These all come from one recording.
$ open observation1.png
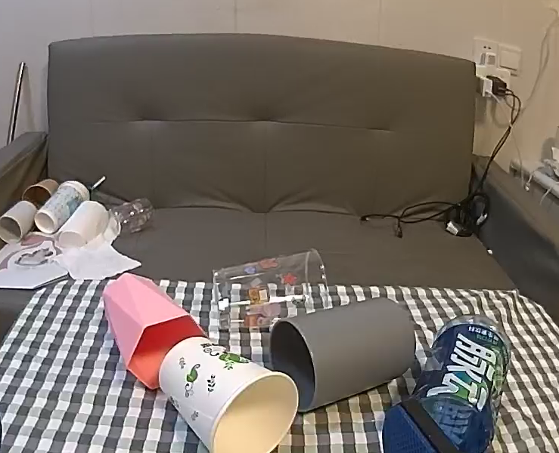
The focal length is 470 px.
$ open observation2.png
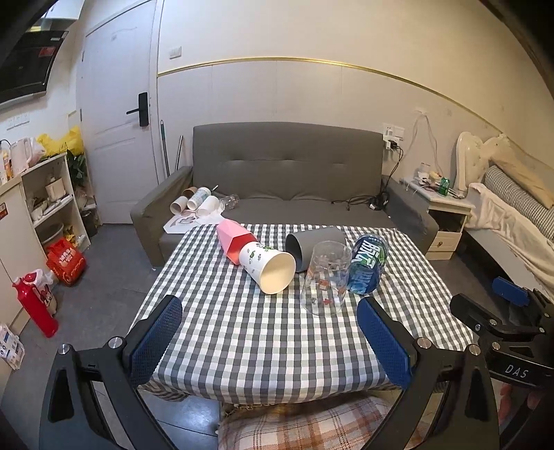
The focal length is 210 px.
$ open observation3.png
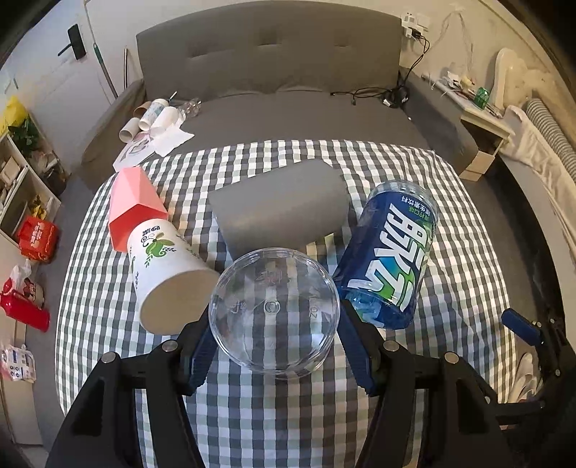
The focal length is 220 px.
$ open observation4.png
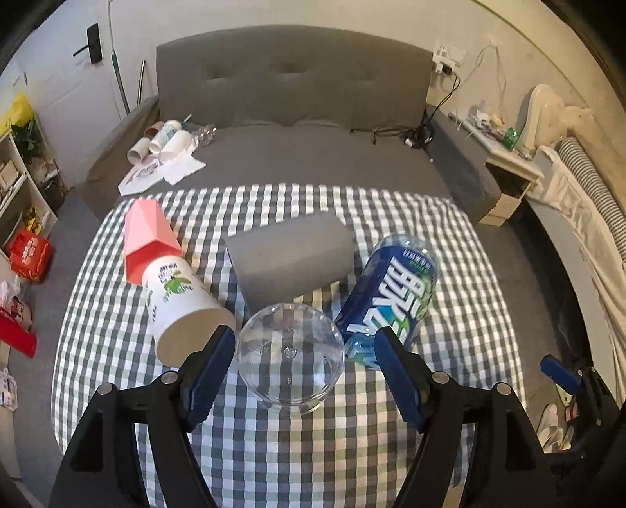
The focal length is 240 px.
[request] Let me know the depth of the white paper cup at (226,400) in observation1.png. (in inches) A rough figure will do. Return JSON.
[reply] {"estimate_in": 10}
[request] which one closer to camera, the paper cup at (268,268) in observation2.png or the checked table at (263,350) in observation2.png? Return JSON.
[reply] {"estimate": "checked table"}
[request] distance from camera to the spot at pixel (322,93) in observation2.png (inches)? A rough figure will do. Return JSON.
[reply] {"estimate_in": 41}
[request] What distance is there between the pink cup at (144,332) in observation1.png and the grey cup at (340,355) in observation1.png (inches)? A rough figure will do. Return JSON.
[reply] {"estimate_in": 6}
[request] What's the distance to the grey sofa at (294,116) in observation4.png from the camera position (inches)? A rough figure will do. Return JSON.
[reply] {"estimate_in": 33}
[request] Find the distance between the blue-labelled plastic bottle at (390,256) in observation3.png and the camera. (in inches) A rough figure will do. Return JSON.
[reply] {"estimate_in": 5}
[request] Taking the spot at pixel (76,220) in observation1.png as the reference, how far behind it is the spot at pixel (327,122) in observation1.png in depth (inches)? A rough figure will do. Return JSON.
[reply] {"estimate_in": 8}
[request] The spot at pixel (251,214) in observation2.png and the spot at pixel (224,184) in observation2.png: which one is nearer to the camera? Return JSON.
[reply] {"estimate": "spot at pixel (251,214) in observation2.png"}
